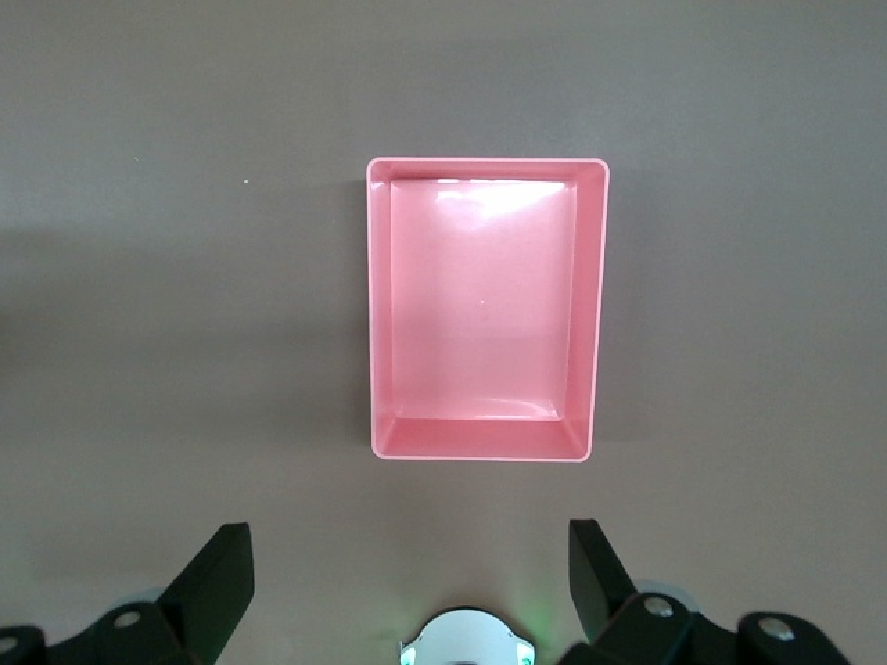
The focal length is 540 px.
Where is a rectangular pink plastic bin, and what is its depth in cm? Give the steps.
Position in the image: (488, 245)
Edges: (370, 307), (599, 310)
Size in the image = √((599 − 370)² + (310 − 307)²) = 229 px
Real size ≈ 25.2 cm
Depth = focal length × real size / size in the image = 540 × 25.2 / 229 = 59.4 cm
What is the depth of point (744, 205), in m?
0.62
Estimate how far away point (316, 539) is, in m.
0.73
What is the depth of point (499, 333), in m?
0.67
